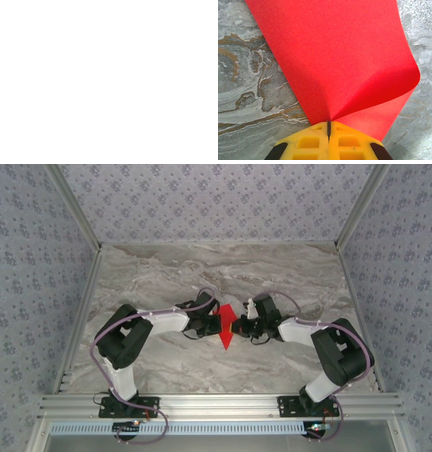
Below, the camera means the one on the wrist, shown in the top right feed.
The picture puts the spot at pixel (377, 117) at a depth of 11.3 cm.
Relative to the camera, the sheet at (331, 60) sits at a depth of 8.3 cm.
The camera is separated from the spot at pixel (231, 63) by 5.9 cm.
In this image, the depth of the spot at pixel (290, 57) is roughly 7.0 cm.
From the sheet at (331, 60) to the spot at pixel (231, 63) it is 5.3 cm.
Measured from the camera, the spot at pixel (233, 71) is 6.0 cm away.
